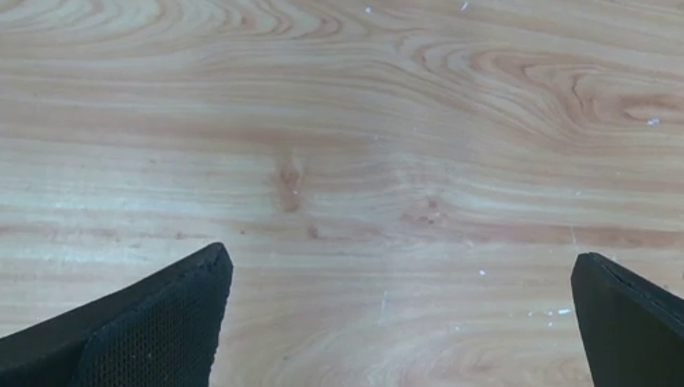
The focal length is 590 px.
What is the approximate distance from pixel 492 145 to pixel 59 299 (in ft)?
0.90

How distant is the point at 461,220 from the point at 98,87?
9.00 inches

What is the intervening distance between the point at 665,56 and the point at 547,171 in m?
0.13

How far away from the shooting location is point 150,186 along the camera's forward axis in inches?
13.55

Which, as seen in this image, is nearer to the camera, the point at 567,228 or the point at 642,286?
the point at 642,286

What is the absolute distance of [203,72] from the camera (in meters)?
0.35

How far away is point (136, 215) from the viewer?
344 millimetres

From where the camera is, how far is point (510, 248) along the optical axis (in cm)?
39.0

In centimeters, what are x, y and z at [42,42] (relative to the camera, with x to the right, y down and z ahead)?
(-15.8, -8.1, 33.0)

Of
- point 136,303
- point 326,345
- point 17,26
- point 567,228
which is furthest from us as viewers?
point 567,228

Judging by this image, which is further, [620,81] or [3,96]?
[620,81]

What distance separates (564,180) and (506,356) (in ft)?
0.42

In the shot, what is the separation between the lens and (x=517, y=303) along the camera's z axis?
39.4cm

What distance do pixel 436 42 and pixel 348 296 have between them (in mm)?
170

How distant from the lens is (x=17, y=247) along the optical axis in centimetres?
33.3

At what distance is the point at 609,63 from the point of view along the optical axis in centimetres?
39.7

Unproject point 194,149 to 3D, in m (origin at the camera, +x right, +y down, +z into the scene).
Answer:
(-0.083, -0.025, 0.347)

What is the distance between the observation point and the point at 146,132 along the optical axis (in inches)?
13.46

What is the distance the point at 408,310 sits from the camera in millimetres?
379

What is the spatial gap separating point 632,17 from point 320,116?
0.24m

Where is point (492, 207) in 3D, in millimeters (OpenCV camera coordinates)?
(101, 10, 386)

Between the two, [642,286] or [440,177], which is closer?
[642,286]

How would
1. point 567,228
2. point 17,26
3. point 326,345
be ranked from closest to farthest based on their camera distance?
point 17,26 < point 326,345 < point 567,228
